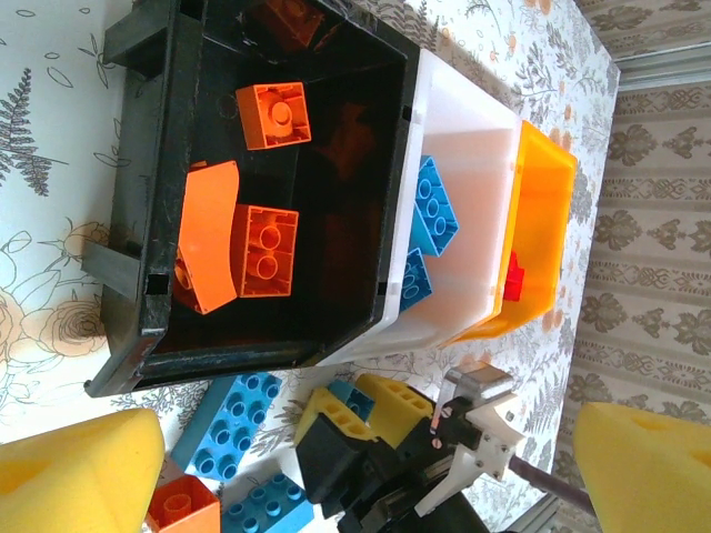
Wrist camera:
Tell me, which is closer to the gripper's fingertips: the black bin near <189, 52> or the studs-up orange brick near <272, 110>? black bin
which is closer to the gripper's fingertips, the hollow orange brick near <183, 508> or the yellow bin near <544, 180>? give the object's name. hollow orange brick
